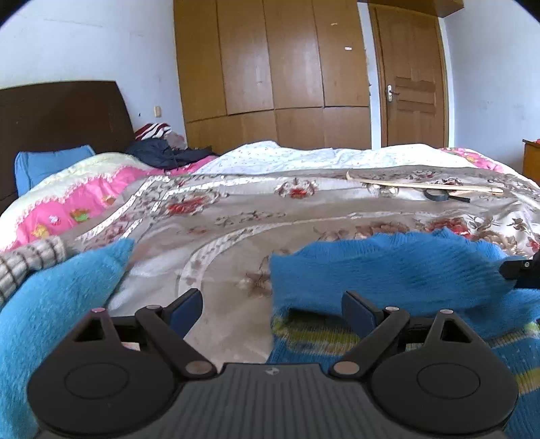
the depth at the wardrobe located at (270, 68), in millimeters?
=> 1771 millimeters
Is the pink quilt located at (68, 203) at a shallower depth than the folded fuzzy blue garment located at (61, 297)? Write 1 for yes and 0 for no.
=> 0
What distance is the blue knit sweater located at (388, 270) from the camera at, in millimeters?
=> 263 millimeters
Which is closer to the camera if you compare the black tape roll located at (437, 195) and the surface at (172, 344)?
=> The surface at (172, 344)
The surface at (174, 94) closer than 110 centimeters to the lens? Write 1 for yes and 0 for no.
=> 0
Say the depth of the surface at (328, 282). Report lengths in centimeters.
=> 25.1 centimeters
